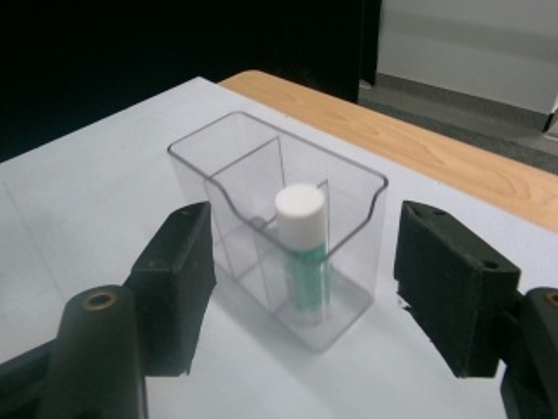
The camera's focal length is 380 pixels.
farther object (the surface at [248, 53] | the surface at [168, 27]):
the surface at [248, 53]
farther object (the surface at [103, 138] | the surface at [251, 301]):
the surface at [103, 138]
farther object (the surface at [143, 75] | the surface at [180, 142]):
the surface at [143, 75]
